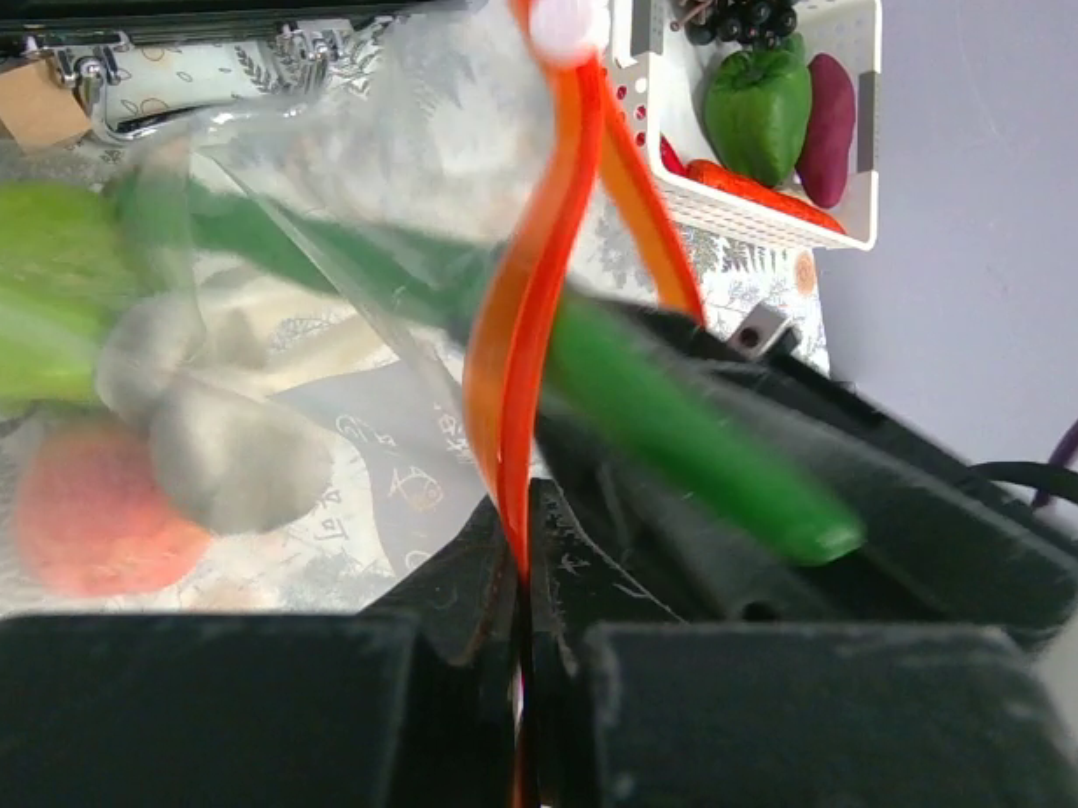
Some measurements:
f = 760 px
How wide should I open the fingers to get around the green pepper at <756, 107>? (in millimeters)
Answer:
My estimate is 76 mm.
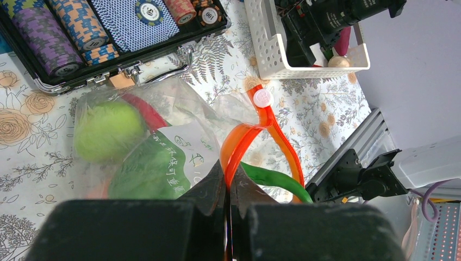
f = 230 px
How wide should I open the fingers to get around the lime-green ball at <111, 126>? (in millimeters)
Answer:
My estimate is 77 mm.
